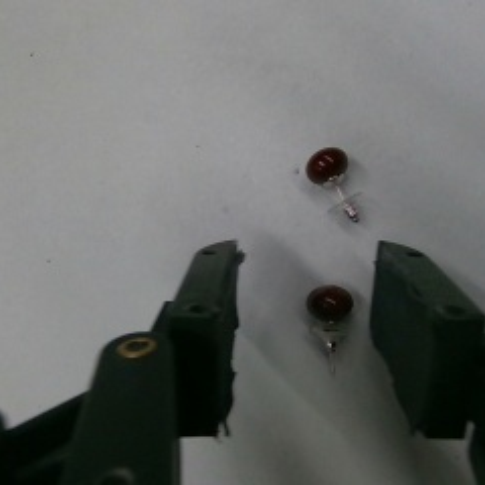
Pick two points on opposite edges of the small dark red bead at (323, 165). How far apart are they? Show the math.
True size ≈ 1.0 cm
Edge pixels: (308, 173), (344, 155)
Size in pixels = sqrt((344 - 308)^2 + (173 - 155)^2) = 40 px
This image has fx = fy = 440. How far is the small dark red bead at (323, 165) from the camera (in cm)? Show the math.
Depth = focal length * true size / size in pixels = 440 * 1.0 / 40 = 11.0 cm
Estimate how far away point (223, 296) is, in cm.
7.6
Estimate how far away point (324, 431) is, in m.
0.109
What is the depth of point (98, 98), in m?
0.140
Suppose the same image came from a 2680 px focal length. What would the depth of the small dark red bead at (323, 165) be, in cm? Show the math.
Depth = focal length * true size / size in pixels = 2680 * 1.0 / 40 = 67.0 cm
